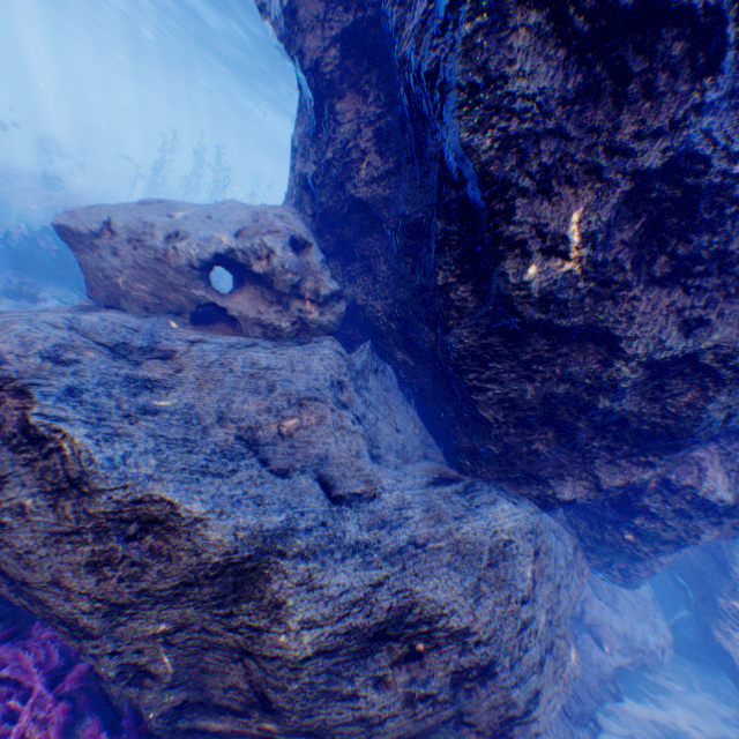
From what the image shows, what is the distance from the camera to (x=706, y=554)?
7.93m

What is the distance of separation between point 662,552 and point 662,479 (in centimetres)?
178

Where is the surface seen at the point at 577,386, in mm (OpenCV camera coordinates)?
(1897, 152, 3363)

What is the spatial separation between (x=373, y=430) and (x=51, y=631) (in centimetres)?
398

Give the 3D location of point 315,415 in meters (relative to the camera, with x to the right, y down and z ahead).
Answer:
(-0.60, 0.51, 4.16)

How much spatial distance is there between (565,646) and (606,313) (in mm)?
4279

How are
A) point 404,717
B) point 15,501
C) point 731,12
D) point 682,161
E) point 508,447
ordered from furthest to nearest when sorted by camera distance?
1. point 508,447
2. point 404,717
3. point 15,501
4. point 682,161
5. point 731,12

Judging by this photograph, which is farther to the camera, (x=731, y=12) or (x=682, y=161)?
(x=682, y=161)

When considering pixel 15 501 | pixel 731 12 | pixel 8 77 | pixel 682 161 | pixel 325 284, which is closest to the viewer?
pixel 731 12

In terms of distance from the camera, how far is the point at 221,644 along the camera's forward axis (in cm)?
301

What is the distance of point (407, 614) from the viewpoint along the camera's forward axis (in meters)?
3.18

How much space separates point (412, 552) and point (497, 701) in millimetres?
1781

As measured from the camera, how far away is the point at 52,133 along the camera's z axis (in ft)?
133

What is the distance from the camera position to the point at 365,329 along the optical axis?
5.81 m

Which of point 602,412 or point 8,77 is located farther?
point 8,77

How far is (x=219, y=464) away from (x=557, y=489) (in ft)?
12.2

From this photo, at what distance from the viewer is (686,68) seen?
218 cm

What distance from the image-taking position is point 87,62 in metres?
50.8

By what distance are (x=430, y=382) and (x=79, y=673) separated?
4.94 meters

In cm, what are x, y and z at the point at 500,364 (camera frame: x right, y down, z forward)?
(124, -5, 349)

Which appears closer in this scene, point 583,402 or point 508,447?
point 583,402

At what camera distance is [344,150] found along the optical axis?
4.53 m

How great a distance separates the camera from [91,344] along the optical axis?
3719mm
